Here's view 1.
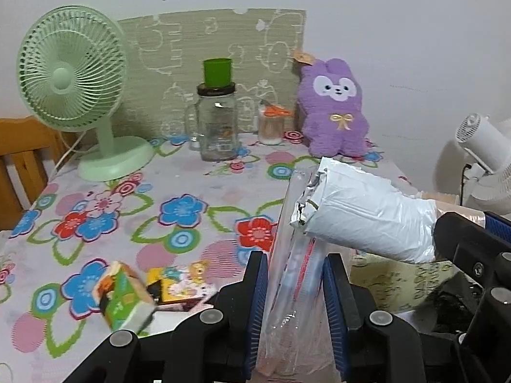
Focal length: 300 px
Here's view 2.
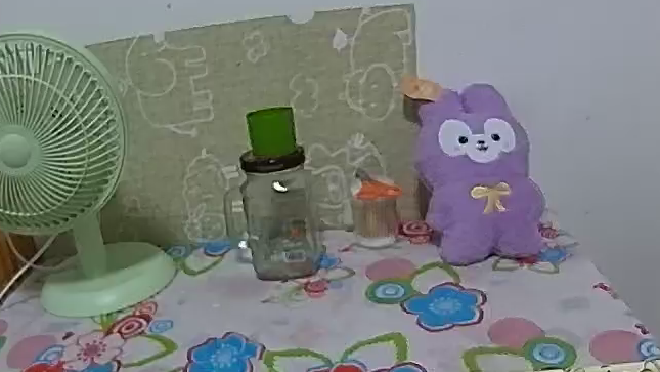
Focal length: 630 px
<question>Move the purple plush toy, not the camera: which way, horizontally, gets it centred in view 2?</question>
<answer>left</answer>
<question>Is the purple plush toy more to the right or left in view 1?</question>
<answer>right</answer>
